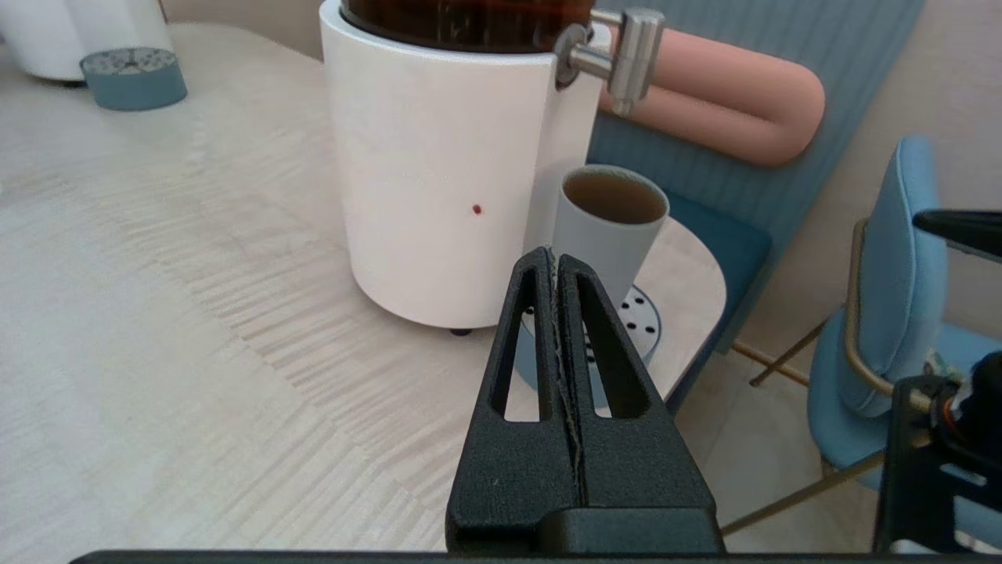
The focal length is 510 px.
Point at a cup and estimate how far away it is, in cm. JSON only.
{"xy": [610, 204], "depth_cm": 38.3}
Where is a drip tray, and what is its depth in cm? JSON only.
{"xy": [638, 312], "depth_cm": 42.8}
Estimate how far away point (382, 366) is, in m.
0.420
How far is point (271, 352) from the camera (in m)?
0.421
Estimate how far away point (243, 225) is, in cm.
54.7
